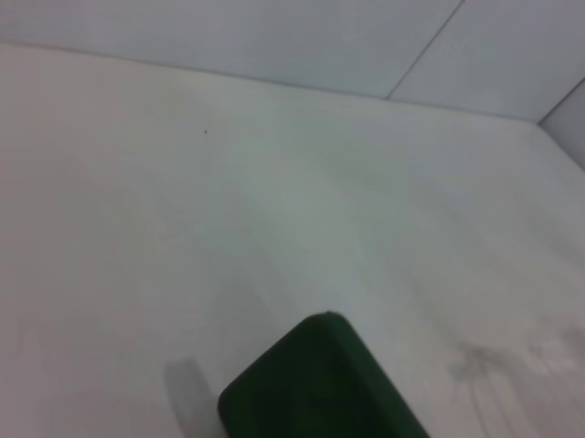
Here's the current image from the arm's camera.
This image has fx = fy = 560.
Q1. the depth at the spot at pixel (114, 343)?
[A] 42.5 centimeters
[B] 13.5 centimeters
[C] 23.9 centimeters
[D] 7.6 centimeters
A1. C

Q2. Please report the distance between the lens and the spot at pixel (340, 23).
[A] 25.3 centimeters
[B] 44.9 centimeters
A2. B

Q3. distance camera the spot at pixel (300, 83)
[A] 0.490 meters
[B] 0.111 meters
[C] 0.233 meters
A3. A

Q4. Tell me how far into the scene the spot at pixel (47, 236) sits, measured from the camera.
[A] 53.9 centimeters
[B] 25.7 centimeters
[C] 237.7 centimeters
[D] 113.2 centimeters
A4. B

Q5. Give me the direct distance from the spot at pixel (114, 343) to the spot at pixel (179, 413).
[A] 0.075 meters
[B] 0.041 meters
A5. B

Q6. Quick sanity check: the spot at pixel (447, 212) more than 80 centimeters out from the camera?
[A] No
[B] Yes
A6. A

